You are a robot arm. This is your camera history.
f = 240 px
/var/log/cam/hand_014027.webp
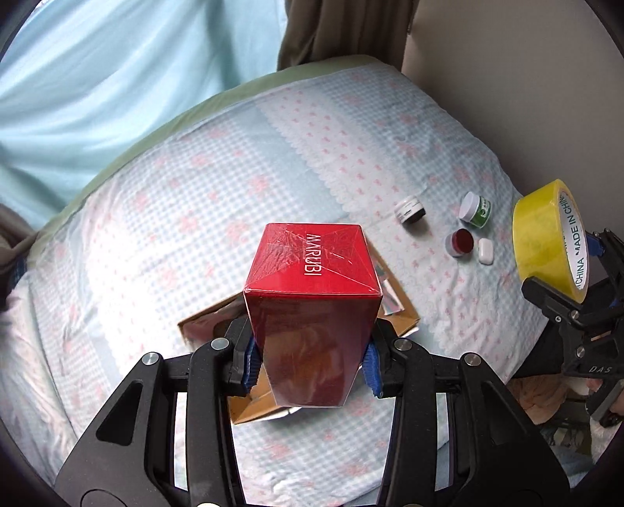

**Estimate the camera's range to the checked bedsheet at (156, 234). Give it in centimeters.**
43.6 cm

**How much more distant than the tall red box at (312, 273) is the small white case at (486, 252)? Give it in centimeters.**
35.4 cm

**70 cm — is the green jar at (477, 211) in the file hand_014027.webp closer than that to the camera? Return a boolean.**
true

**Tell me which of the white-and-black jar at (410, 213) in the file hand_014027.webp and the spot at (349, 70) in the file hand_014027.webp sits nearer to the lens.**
the white-and-black jar at (410, 213) in the file hand_014027.webp

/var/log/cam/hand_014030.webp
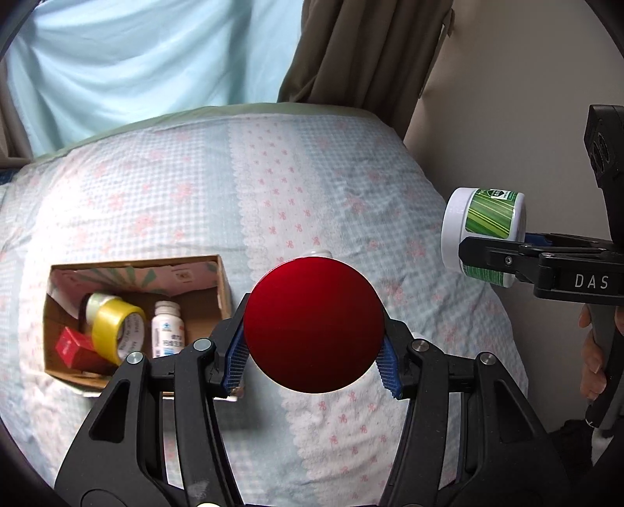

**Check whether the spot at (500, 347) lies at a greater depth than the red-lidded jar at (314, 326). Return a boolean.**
true

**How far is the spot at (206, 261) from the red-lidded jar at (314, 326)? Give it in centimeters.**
24.1 cm

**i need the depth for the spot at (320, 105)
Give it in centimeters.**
70.9 cm

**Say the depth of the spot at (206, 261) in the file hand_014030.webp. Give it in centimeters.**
28.3 cm

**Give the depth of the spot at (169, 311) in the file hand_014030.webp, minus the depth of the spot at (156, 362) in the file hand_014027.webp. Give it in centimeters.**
22.1 cm

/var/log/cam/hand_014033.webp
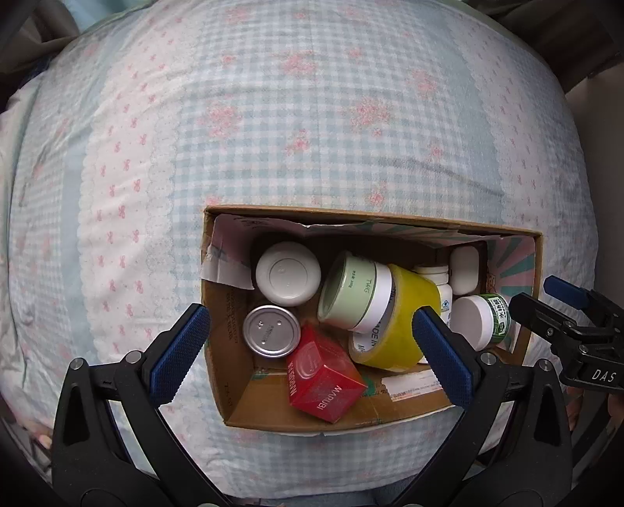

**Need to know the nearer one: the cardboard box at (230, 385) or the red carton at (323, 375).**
the red carton

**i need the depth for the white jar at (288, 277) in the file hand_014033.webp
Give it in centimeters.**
19.3 cm

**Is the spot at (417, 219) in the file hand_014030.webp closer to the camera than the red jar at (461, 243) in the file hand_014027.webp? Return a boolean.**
false

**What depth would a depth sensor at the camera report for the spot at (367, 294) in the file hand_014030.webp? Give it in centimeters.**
8.9 cm

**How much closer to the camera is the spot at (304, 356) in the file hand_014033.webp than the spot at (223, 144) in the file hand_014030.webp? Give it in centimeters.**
35.3 cm

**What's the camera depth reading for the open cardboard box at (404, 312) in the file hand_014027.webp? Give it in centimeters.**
33.8 cm

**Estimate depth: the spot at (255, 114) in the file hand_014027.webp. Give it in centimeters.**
53.9 cm

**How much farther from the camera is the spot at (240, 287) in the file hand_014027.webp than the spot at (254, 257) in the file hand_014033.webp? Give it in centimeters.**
18.1 cm

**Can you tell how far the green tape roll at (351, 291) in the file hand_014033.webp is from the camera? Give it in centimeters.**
17.8 cm

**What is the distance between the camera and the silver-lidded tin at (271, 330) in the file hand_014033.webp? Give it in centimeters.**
19.9 cm

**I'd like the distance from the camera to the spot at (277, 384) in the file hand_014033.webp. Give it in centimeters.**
20.6 cm

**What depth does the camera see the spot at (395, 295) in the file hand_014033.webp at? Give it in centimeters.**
17.0 cm

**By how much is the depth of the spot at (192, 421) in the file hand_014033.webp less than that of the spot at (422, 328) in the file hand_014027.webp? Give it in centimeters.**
17.2 cm

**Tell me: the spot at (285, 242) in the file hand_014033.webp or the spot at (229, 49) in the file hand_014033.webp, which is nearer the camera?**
the spot at (285, 242) in the file hand_014033.webp

